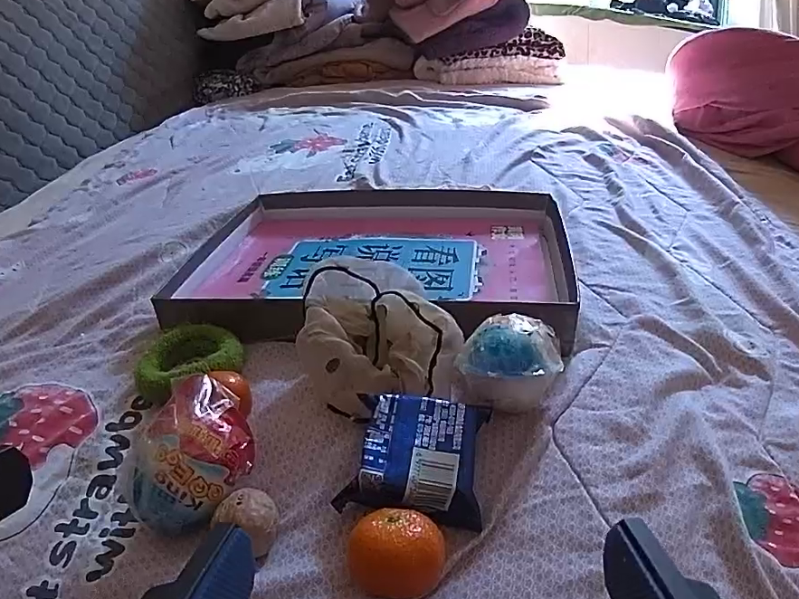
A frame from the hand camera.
Operator: Which of the tangerine at pixel 394,546 or the blue snack packet at pixel 420,443 would a wiper moving downward from the image's top border reach sooner?
a. the tangerine
b. the blue snack packet
Robot: b. the blue snack packet
Operator: If this picture were rotated 90 degrees counterclockwise, which of the tangerine at pixel 394,546 or the blue snack packet at pixel 420,443 would be further left?
a. the blue snack packet
b. the tangerine
Robot: a. the blue snack packet
